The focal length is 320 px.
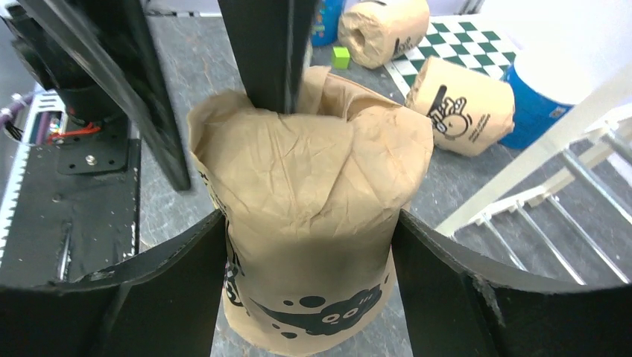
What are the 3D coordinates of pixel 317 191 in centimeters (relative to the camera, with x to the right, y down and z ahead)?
(0.1, 0.4, 10.2)

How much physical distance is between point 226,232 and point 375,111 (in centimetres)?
7.8

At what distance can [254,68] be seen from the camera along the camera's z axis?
0.103 meters

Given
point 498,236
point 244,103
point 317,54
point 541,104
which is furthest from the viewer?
point 317,54

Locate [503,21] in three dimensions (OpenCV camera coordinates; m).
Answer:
(0.421, -0.353, 0.711)

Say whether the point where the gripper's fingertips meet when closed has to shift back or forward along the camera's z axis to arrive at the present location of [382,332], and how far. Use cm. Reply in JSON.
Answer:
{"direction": "forward", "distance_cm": 17.5}

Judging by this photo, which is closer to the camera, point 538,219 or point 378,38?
point 538,219

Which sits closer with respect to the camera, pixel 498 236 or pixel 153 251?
pixel 153 251

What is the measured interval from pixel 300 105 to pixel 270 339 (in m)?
0.113

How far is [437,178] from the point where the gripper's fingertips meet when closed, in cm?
34.3

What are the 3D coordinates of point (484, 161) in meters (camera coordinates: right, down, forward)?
(0.254, -0.027, 0.478)

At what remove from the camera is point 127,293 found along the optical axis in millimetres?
64

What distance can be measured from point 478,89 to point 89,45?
0.433 metres

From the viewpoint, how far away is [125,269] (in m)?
0.080

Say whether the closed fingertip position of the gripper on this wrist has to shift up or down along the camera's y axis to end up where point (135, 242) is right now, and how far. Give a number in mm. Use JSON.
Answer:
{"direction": "down", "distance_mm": 49}

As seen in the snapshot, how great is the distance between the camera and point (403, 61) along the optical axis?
0.585m

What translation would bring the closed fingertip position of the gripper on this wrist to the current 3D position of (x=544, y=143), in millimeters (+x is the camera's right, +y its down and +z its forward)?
(172, -44, 87)

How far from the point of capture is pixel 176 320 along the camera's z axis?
0.087 metres

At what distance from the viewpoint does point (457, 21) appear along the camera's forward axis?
2.287 feet

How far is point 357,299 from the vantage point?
0.137 m

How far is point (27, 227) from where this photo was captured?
322mm

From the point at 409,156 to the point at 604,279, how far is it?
0.451 metres

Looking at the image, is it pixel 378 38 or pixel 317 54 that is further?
pixel 317 54

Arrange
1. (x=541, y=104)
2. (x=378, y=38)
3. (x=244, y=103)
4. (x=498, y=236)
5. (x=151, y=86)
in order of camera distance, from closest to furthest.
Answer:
(x=151, y=86), (x=244, y=103), (x=498, y=236), (x=541, y=104), (x=378, y=38)

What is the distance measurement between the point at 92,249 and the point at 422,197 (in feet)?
1.259

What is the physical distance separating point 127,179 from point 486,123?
1.438ft

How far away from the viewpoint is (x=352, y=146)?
11.0cm
